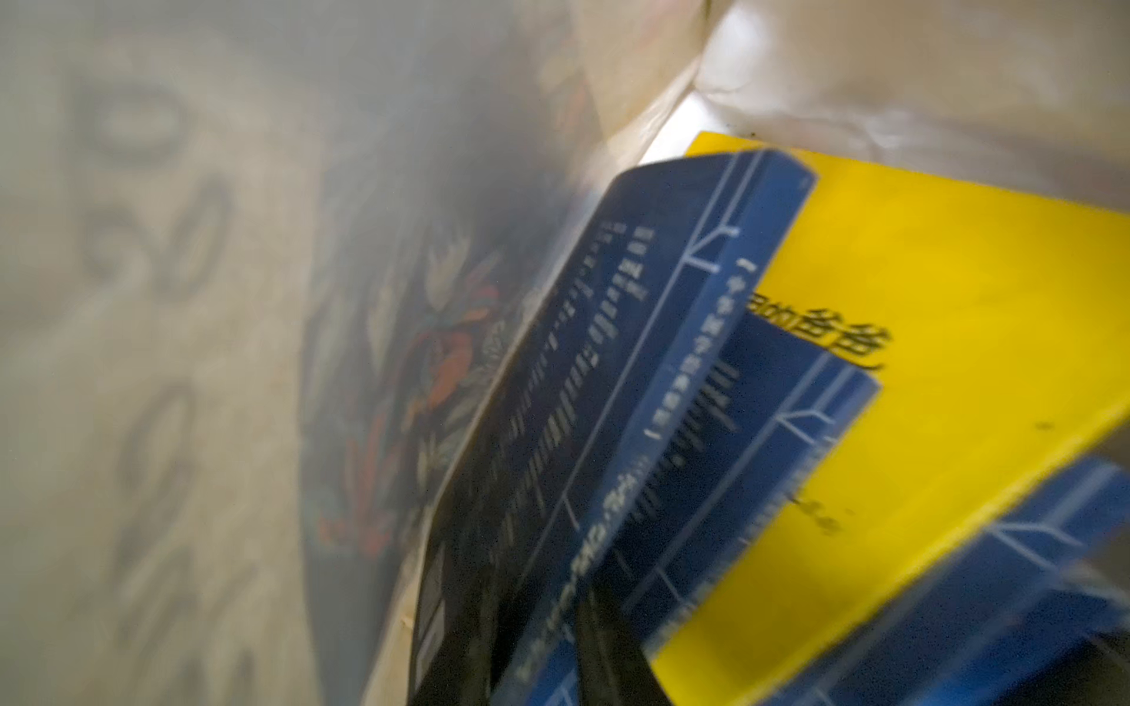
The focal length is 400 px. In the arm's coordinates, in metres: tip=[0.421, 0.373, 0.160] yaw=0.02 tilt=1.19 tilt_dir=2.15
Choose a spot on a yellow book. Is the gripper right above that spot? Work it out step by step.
Yellow book: pixel (947, 367)
Spot straight below the gripper: (548, 581)
Gap right in the picture ≈ 0.075 m
Gap up in the picture ≈ 0.043 m
Picture right, in the arm's axes = (cos(yaw), sin(yaw)) = (cos(0.02), sin(0.02)) = (1.000, 0.020)
Picture up, in the arm's axes = (-sin(yaw), cos(yaw)) = (-0.020, 1.000)
Move = gap right × picture right + gap up × picture up = 0.075 × (1.000, 0.020) + 0.043 × (-0.020, 1.000) = (0.074, 0.044) m
Goal = tip + move = (0.421, 0.373) + (0.074, 0.044) = (0.495, 0.417) m
Length of the move = √(0.074² + 0.044²) = 0.086 m
Lined up (within 0.02 m)? 0.086 ≥ 0.02, so no
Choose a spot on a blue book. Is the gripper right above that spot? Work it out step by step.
Blue book: pixel (673, 397)
Spot straight below the gripper: (548, 581)
Gap right in the picture ≈ 0.040 m
Gap up in the picture ≈ 0.033 m
Picture right, in the arm's axes = (cos(yaw), sin(yaw)) = (cos(0.02), sin(0.02)) = (1.000, 0.020)
Picture up, in the arm's axes = (-sin(yaw), cos(yaw)) = (-0.020, 1.000)
Move = gap right × picture right + gap up × picture up = 0.040 × (1.000, 0.020) + 0.033 × (-0.020, 1.000) = (0.039, 0.034) m
Goal = tip + move = (0.421, 0.373) + (0.039, 0.034) = (0.460, 0.407) m
Length of the move = √(0.039² + 0.034²) = 0.052 m
Lined up (within 0.02 m)? 0.052 ≥ 0.02, so no
